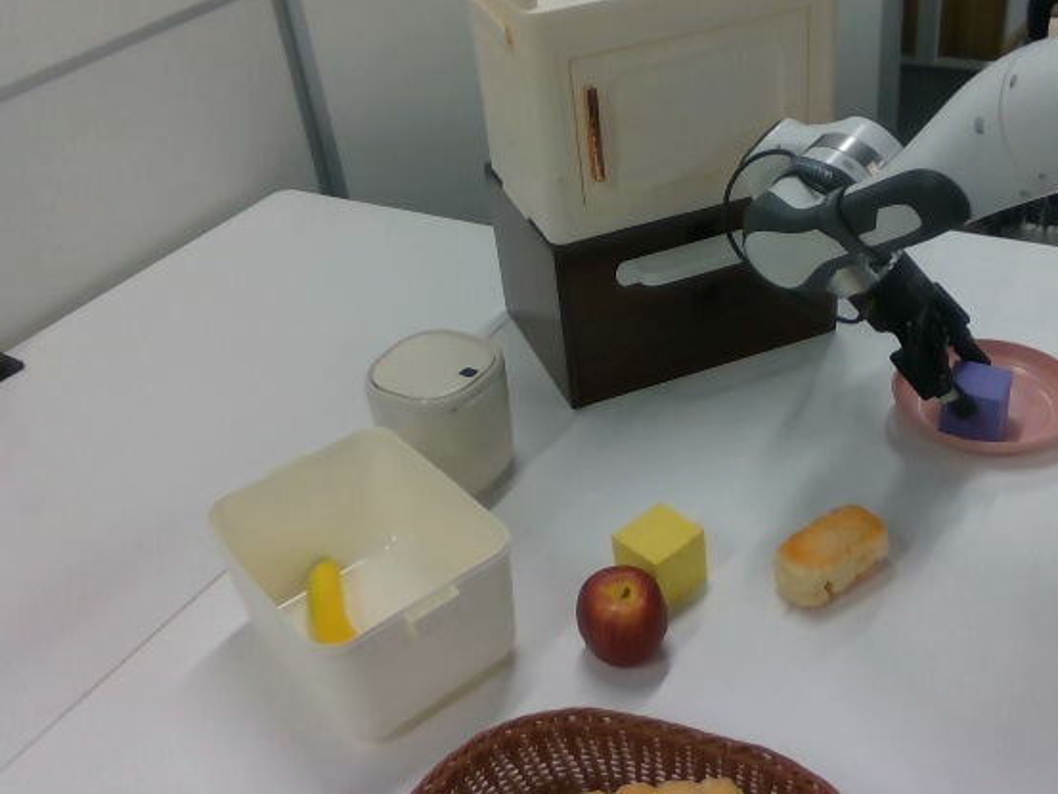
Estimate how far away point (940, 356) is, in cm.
116.5
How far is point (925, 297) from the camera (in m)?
1.162
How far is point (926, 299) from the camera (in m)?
1.162
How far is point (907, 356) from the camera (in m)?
1.143
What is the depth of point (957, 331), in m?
1.219
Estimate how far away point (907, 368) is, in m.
1.149
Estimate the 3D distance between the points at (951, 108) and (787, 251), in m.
0.202
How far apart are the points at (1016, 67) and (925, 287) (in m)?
0.371
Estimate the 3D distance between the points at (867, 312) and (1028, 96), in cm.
40.0
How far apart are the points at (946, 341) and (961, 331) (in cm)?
3.4
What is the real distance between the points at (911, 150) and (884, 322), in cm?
30.7
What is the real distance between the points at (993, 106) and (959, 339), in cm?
44.7
